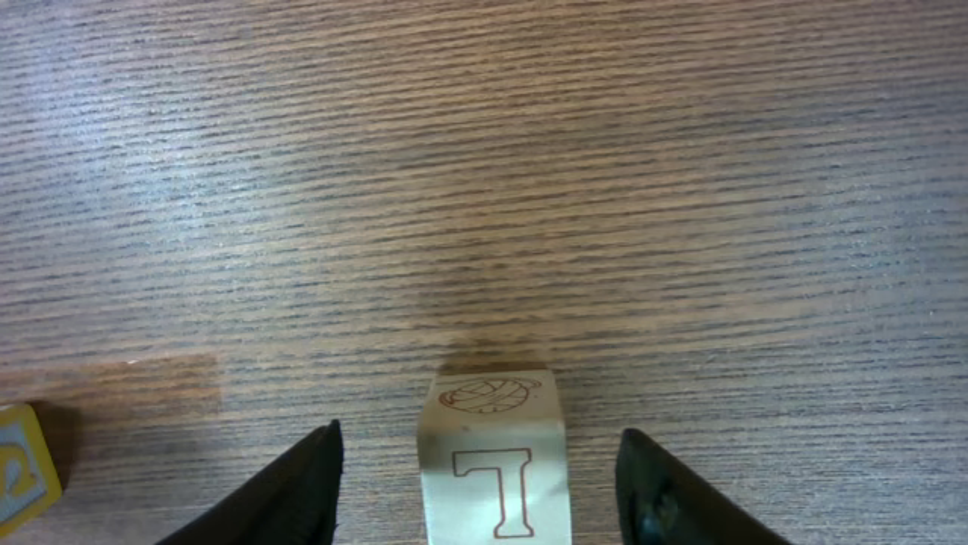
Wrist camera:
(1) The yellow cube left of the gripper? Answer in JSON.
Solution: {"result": true}
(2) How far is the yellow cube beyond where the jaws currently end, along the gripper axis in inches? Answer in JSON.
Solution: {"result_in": 0.9}
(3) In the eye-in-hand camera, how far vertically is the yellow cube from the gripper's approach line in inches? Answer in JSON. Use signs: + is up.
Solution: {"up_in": -1.3}
